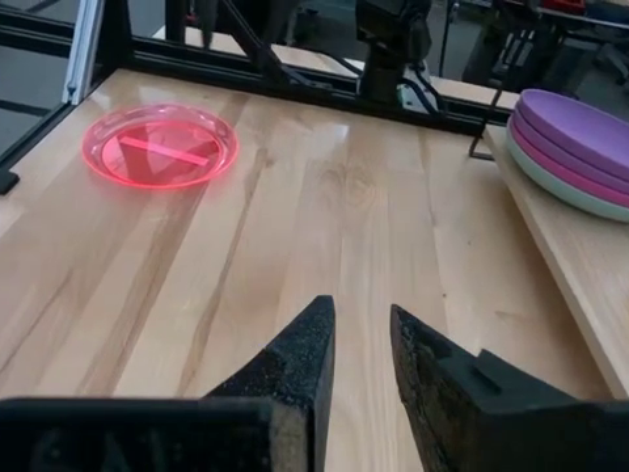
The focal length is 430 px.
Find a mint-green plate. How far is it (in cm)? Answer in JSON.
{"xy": [582, 201], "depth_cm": 38.6}
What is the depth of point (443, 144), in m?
0.56
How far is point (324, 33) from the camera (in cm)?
283.2
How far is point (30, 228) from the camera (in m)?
0.35
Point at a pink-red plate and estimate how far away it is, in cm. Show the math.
Pixel: (157, 146)
Opposite edges: (83, 146), (237, 146)
Size in pixels = 237 − 83 = 154 px
Physical size ≈ 15.6 cm
Depth = focal length × physical size ÷ size in pixels = 430 × 15.6 ÷ 154 = 43.6 cm
